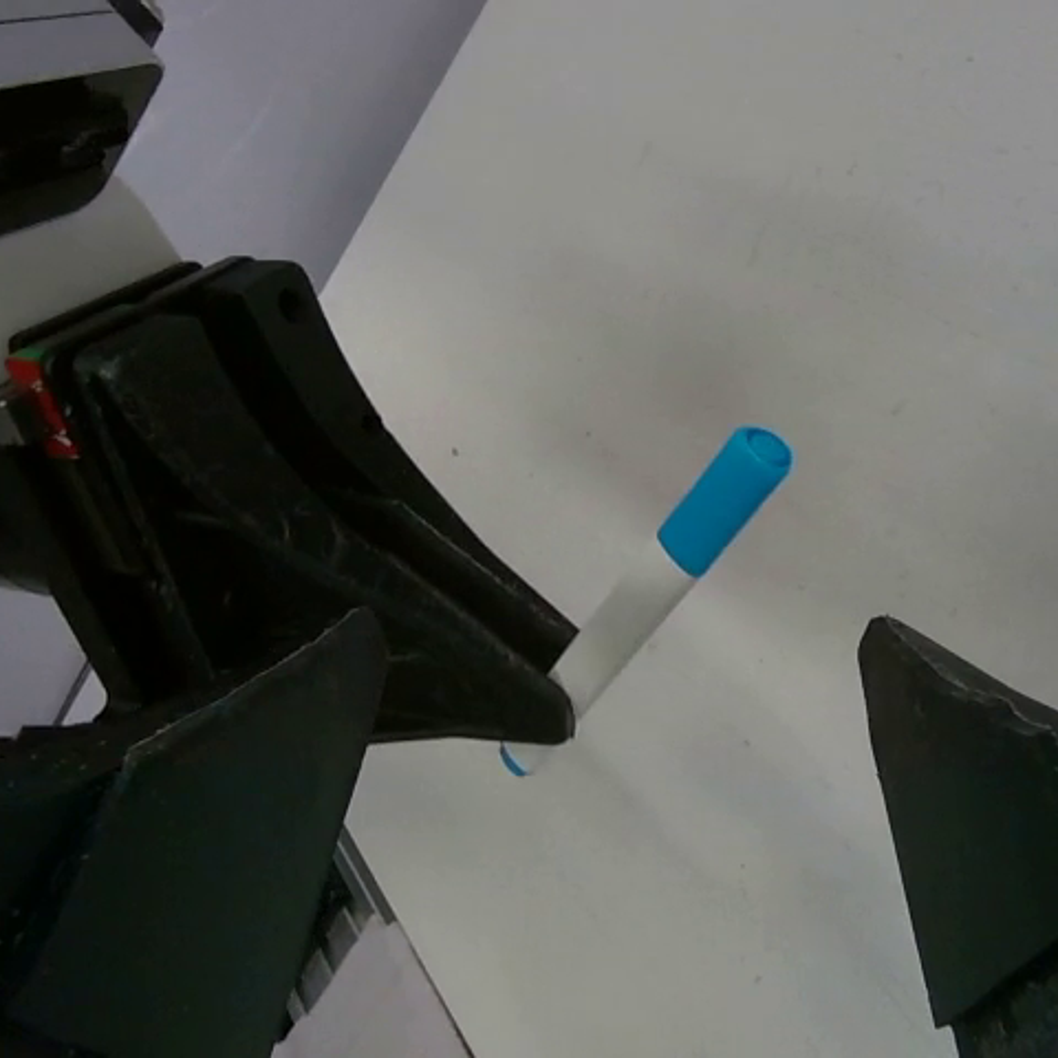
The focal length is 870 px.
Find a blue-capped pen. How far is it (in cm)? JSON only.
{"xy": [752, 463], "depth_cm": 14.9}
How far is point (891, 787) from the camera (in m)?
0.132
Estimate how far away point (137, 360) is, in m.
0.156
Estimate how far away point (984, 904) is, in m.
0.096
